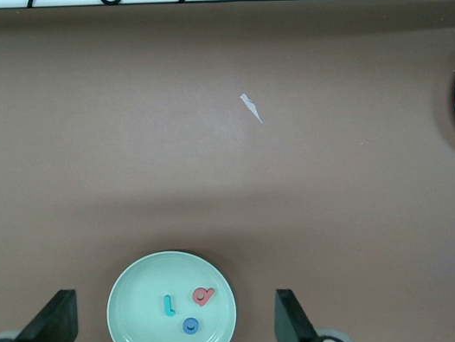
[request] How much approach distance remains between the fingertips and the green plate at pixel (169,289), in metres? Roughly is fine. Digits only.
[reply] 0.35
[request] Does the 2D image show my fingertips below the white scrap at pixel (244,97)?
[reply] yes
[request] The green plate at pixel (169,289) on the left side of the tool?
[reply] yes
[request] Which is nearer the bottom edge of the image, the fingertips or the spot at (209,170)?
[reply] the fingertips
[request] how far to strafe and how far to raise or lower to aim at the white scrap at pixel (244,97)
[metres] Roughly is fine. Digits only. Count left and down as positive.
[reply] [-0.08, -0.14]
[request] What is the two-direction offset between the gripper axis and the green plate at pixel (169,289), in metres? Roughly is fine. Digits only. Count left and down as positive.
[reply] [0.03, 0.16]
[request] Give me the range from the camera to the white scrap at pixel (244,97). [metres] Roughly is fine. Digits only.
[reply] 0.53
